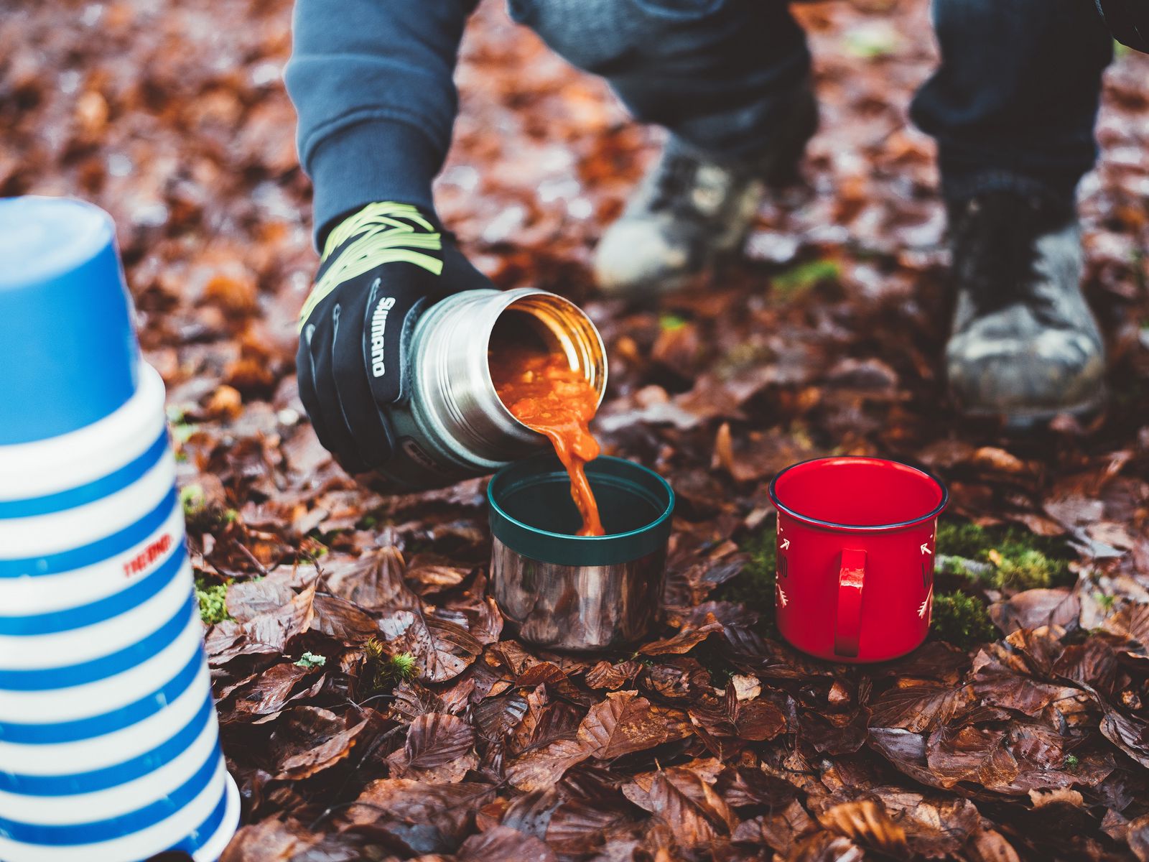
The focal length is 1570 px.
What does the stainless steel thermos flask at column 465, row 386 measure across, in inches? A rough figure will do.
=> 4 inches
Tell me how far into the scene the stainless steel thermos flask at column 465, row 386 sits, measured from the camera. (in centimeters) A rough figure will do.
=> 78 centimeters
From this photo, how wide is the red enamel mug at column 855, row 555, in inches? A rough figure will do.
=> 3 inches
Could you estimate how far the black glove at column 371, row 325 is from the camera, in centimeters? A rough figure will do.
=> 82 centimeters
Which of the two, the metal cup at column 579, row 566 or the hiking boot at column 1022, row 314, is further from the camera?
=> the hiking boot
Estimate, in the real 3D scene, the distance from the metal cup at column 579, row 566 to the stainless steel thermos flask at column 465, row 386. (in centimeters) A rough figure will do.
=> 11 centimeters
